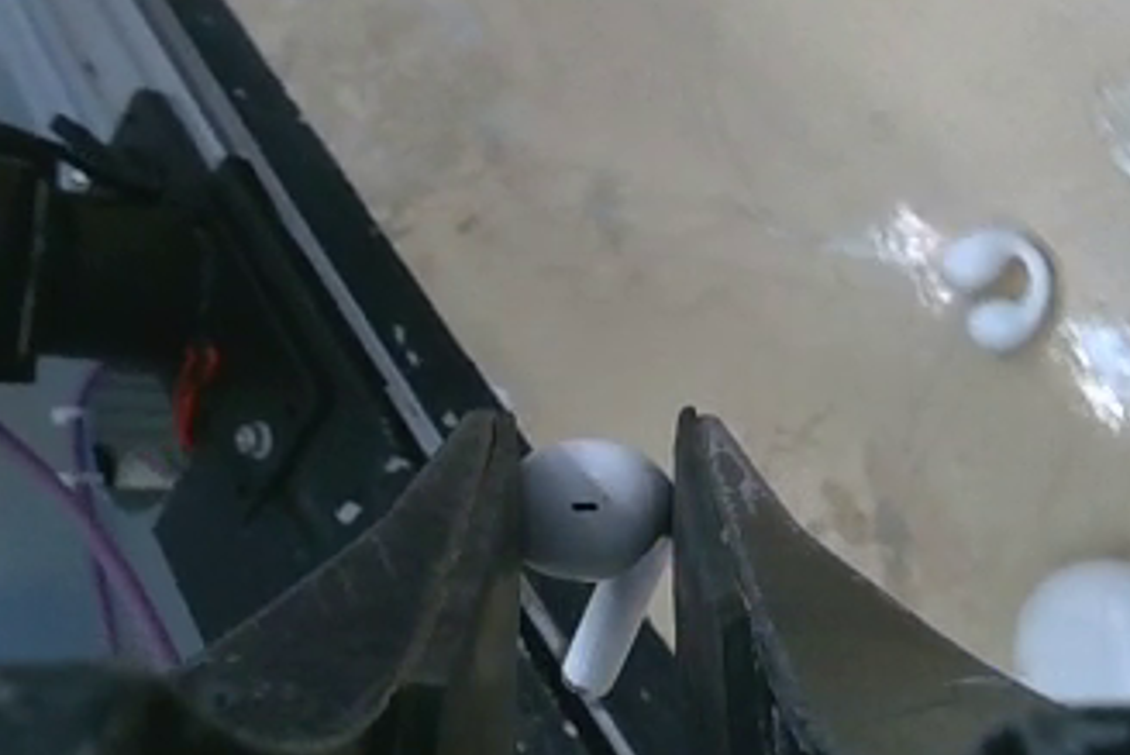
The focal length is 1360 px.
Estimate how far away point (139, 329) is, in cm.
49.6
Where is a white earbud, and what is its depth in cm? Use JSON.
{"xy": [1004, 322], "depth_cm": 30.4}
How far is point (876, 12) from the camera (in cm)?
34.7
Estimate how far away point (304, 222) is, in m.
0.51
